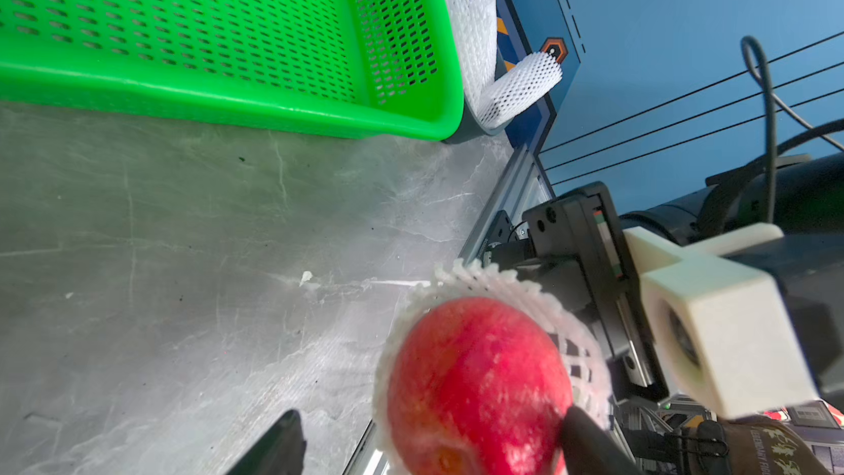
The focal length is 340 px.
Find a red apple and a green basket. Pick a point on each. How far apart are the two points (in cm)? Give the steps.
Red apple: pixel (478, 381), depth ~ 8.9 cm
Green basket: pixel (292, 33), depth ~ 29.7 cm
Difference in the image plane ~ 24.1 cm
Depth difference = 29.7 - 8.9 = 20.8 cm
Straight-line distance = sqrt(difference in the image plane**2 + depth difference**2) = sqrt(24.1**2 + 20.8**2) = 31.8 cm
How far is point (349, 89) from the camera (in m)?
0.337
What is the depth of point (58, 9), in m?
0.181
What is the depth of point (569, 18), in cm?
54.6
